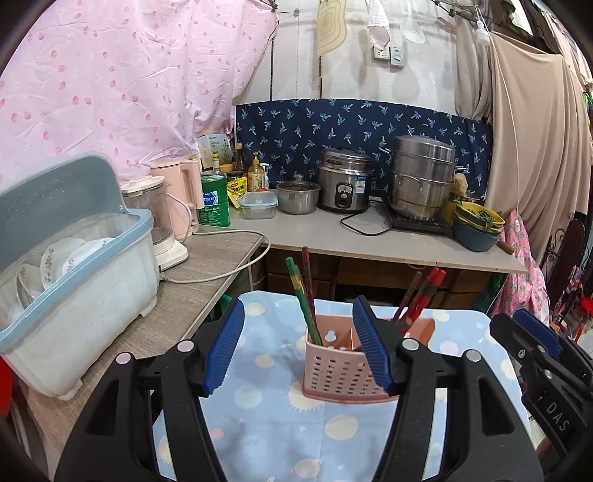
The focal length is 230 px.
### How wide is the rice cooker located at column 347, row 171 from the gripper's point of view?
~22.2 centimetres

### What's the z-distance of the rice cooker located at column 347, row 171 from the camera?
~87.9 centimetres

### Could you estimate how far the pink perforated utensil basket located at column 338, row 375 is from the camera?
~26.8 centimetres

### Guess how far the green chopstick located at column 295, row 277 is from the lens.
~26.3 centimetres

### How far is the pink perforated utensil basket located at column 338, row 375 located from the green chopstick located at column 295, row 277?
~15.3 centimetres

